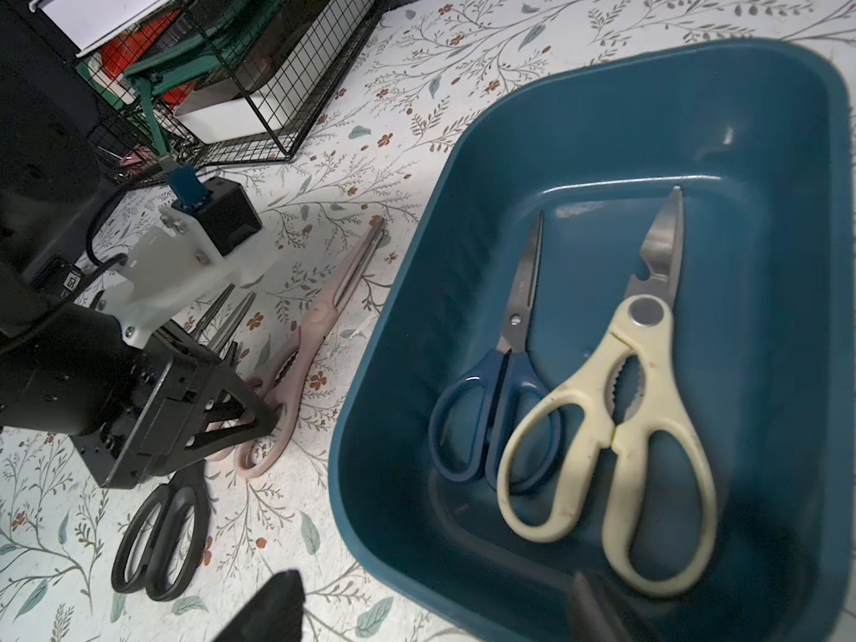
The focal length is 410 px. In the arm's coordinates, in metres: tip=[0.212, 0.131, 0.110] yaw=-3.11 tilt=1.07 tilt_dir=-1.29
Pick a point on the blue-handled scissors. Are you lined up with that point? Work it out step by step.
Blue-handled scissors: at (502, 373)
Spot straight below the gripper: (496, 604)
Offset right in the picture ≈ -0.006 m
Offset up in the picture ≈ 0.103 m
Picture right, in the arm's axes = (cos(yaw), sin(yaw)) = (cos(-3.11), sin(-3.11)) = (-1.000, -0.032)
Picture up, in the arm's axes = (-sin(yaw), cos(yaw)) = (0.032, -1.000)
Move = offset right × picture right + offset up × picture up = -0.006 × (-1.000, -0.032) + 0.103 × (0.032, -1.000) = (0.009, -0.103) m
Target = tip + move = (0.212, 0.131) + (0.009, -0.103) = (0.221, 0.028) m
Length of the move = √(0.009² + (-0.103)²) = 0.103 m
Lined up (within 0.02 m)? 0.103 ≥ 0.02, so no
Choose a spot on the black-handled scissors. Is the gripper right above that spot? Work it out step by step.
Black-handled scissors: at (182, 494)
Spot straight below the gripper: (496, 604)
Offset right in the picture ≈ -0.233 m
Offset up in the picture ≈ 0.065 m
Picture right, in the arm's axes = (cos(yaw), sin(yaw)) = (cos(-3.11), sin(-3.11)) = (-1.000, -0.032)
Picture up, in the arm's axes = (-sin(yaw), cos(yaw)) = (0.032, -1.000)
Move = offset right × picture right + offset up × picture up = -0.233 × (-1.000, -0.032) + 0.065 × (0.032, -1.000) = (0.235, -0.058) m
Target = tip + move = (0.212, 0.131) + (0.235, -0.058) = (0.447, 0.073) m
Length of the move = √(0.235² + (-0.058)²) = 0.242 m
Lined up (within 0.02 m)? 0.242 ≥ 0.02, so no
